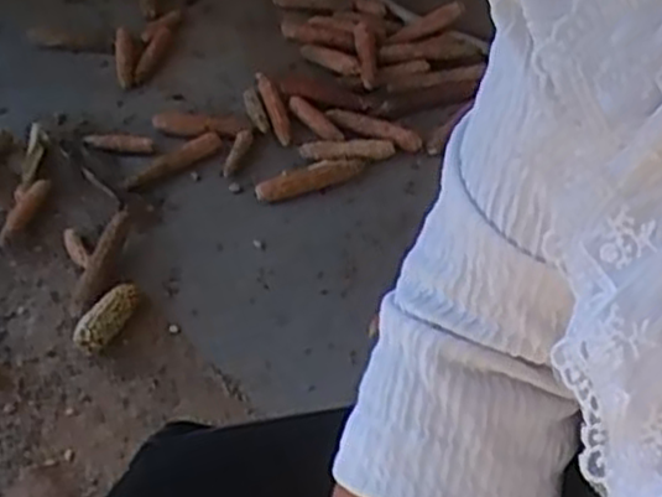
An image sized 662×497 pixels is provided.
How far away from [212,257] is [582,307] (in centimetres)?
88.2

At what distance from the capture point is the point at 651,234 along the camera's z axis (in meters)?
0.248

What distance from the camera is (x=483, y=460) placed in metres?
0.374

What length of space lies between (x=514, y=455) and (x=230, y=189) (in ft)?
2.787

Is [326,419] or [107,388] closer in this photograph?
[326,419]

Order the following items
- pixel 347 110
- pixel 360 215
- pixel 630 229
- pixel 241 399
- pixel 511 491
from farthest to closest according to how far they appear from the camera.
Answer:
pixel 347 110, pixel 360 215, pixel 241 399, pixel 511 491, pixel 630 229

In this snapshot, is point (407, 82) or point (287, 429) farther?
point (407, 82)

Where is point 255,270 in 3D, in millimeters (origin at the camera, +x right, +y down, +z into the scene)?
(-93, 28, 1106)

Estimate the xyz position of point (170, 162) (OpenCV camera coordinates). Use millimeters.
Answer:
(-216, -115, 1210)

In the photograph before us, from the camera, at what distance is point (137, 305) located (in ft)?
3.495

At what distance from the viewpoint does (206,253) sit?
111.9 cm

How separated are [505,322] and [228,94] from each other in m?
0.968

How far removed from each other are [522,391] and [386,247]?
2.496 ft

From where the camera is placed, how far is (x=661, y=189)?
24.8cm

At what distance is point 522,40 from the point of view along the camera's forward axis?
0.935ft

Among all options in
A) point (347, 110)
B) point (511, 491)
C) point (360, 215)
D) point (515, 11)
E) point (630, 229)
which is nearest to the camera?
point (630, 229)

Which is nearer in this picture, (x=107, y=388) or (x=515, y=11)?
(x=515, y=11)

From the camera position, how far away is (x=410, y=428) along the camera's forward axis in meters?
0.381

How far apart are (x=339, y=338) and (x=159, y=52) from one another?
0.557 m

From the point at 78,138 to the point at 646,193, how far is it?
43.44 inches

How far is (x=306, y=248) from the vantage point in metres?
1.124

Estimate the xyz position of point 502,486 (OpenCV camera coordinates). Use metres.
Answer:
(0.073, 0.101, 0.377)

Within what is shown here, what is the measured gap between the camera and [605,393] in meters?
0.253
